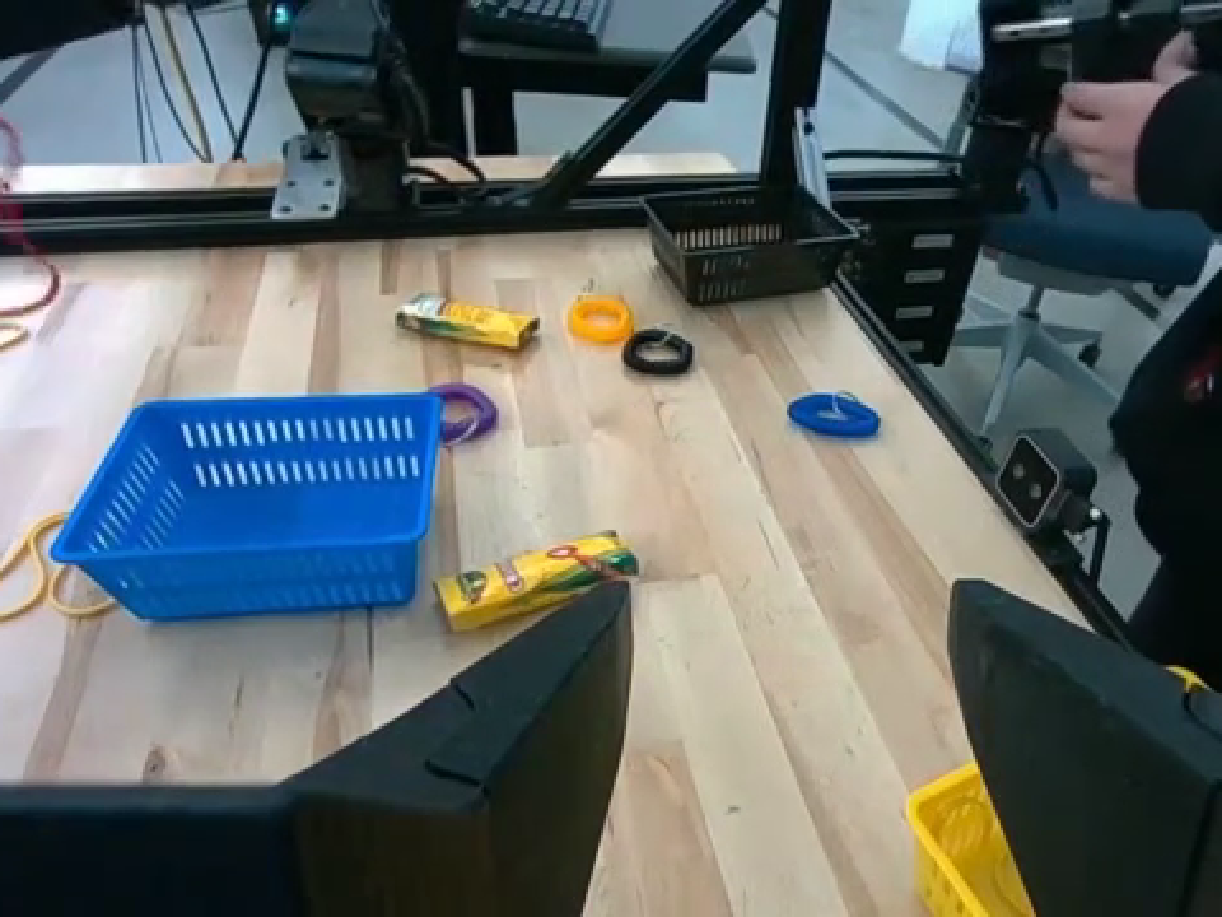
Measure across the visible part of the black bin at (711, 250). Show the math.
True span ~ 16.5 cm
Edges: (656, 251), (857, 235)
Apparent span = sqrt((857 - 656)**2 + (251 - 235)**2) = 202 px
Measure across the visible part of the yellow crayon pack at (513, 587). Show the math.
True span ~ 9.4 cm
Edges: (444, 607), (632, 553)
Apparent span = sqrt((632 - 444)**2 + (607 - 553)**2) = 196 px
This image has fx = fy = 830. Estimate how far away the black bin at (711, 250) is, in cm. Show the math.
Depth = focal length * true span / apparent span = 830 * 16.5 / 202 = 67.8 cm
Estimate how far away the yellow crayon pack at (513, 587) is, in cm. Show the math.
Depth = focal length * true span / apparent span = 830 * 9.4 / 196 = 39.8 cm
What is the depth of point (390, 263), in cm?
66.8
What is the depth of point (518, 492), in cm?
47.9
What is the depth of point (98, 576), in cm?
35.1
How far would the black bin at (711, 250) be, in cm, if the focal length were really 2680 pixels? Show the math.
Depth = focal length * true span / apparent span = 2680 * 16.5 / 202 = 218.9 cm
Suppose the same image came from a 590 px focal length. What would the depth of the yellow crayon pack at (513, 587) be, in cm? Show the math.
Depth = focal length * true span / apparent span = 590 * 9.4 / 196 = 28.3 cm
